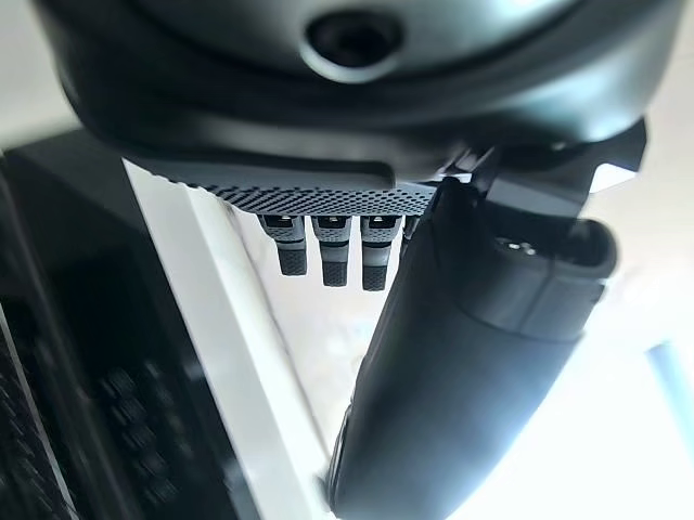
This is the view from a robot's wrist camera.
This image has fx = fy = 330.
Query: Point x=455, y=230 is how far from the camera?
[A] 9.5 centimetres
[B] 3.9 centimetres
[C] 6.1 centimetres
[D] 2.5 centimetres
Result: C
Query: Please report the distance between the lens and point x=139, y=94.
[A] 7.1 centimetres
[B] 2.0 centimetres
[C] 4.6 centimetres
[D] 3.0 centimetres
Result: C
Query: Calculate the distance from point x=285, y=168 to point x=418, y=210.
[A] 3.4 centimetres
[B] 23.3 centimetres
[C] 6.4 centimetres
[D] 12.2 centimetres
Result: C
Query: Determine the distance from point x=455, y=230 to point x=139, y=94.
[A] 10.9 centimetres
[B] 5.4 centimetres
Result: B
